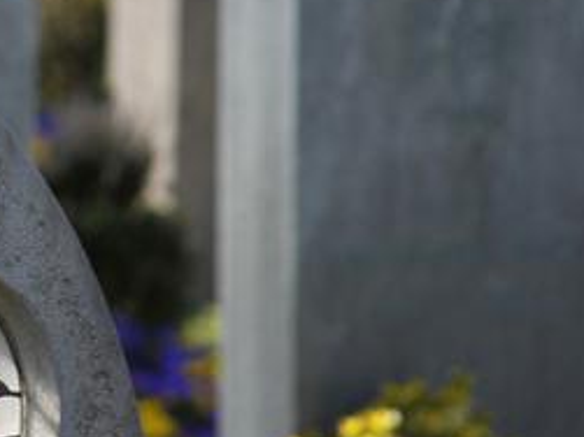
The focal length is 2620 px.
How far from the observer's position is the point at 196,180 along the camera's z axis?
9.78 metres

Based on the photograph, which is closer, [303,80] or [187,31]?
[303,80]

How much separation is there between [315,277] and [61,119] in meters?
3.87

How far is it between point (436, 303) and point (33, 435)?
226cm

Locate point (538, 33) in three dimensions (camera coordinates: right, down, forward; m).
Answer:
(0.55, -0.41, 5.85)

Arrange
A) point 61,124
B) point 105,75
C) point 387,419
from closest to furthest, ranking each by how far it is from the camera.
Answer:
point 387,419 < point 61,124 < point 105,75

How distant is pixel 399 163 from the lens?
18.6 feet

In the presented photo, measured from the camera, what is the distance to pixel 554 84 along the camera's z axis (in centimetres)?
590

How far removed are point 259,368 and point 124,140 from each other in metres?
3.46

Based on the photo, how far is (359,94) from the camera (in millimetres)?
5607

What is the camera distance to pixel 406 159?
569 centimetres

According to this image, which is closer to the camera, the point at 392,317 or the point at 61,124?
the point at 392,317

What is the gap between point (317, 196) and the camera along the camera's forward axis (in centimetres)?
555

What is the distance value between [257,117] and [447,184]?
46cm

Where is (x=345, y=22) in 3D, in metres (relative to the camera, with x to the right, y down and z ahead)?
(0.11, -0.42, 5.57)

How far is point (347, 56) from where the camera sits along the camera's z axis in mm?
5586

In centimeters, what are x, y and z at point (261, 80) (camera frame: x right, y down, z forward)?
(-6, -30, 562)

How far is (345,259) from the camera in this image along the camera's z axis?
5589 mm

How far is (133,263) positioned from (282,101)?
3102 mm

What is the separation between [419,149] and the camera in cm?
571

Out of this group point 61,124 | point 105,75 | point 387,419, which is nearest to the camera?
point 387,419

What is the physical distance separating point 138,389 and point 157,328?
0.85 meters

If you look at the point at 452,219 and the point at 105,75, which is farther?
the point at 105,75
